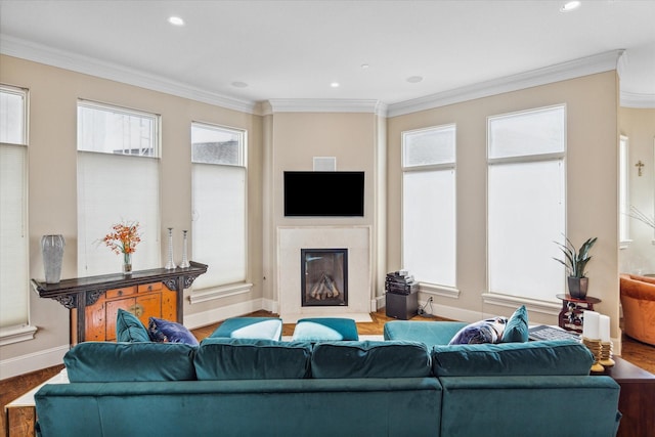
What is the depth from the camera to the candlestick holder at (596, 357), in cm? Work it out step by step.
Edge pixels: (591, 338), (596, 373)
Real span across the line of sight ≈ 19.4 cm
Span in pixels = √((596 - 591)² + (373 - 338)²) = 35 px
Focal length ≈ 360 px
Depth = focal length · real span / span in pixels = 360 · 19.4 / 35 = 199.5 cm
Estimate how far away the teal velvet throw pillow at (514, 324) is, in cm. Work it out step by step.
Edge pixels: (522, 305), (522, 342)
Real span across the line of sight ≈ 21.3 cm
Span in pixels = 342 - 305 = 37 px
Depth = focal length · real span / span in pixels = 360 · 21.3 / 37 = 207.2 cm
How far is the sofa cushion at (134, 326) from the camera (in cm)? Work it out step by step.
Edge pixels: (115, 339), (150, 339)
Real span across the line of sight ≈ 19.8 cm
Span in pixels = 150 - 115 = 35 px
Depth = focal length · real span / span in pixels = 360 · 19.8 / 35 = 203.7 cm
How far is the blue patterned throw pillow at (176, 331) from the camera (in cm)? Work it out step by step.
Edge pixels: (147, 331), (196, 338)
Real span across the line of sight ≈ 29.8 cm
Span in pixels = √((196 - 147)² + (338 - 331)²) = 49 px
Depth = focal length · real span / span in pixels = 360 · 29.8 / 49 = 218.9 cm
